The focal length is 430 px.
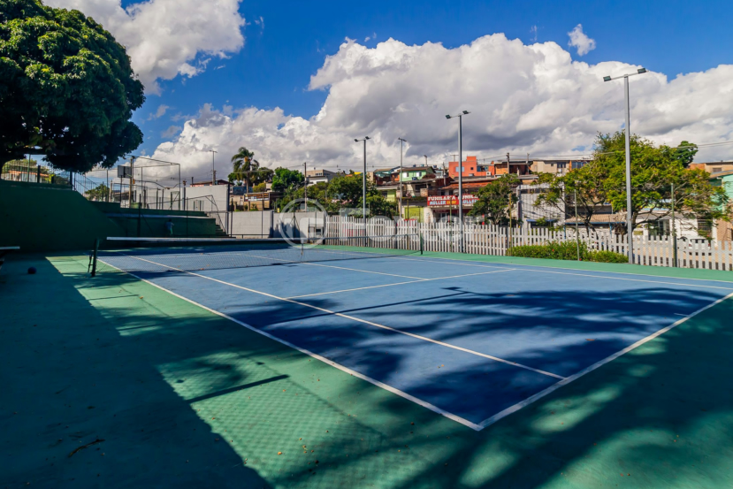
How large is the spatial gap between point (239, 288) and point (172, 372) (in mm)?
5999

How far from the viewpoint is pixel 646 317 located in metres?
7.05

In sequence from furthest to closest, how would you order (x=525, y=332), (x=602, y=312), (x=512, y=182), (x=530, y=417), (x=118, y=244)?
(x=512, y=182)
(x=118, y=244)
(x=602, y=312)
(x=525, y=332)
(x=530, y=417)

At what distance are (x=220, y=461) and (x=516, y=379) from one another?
2905 mm

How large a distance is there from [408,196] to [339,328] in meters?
67.1

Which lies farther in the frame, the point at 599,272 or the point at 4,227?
the point at 4,227

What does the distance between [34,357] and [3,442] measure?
238cm

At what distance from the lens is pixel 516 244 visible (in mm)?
19598

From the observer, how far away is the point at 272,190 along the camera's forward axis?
76544mm

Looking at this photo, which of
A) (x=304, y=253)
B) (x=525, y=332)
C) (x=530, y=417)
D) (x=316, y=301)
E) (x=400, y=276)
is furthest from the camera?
(x=304, y=253)

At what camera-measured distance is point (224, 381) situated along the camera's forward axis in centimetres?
451

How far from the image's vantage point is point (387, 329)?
21.4 ft

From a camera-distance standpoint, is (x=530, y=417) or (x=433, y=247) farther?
(x=433, y=247)

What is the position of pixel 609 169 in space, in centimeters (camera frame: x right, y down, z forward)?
(1419, -439, 2406)

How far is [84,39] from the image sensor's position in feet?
82.5

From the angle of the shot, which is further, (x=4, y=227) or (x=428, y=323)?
(x=4, y=227)

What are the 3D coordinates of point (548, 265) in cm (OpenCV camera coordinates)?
(681, 78, 1566)

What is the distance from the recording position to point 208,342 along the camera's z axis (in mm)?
5914

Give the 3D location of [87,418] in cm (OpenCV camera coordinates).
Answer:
(-231, 144, 371)

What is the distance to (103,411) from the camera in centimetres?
383

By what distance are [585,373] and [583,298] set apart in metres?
4.88

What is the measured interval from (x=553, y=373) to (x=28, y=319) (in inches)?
318

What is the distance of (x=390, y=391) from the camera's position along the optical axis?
13.8 ft
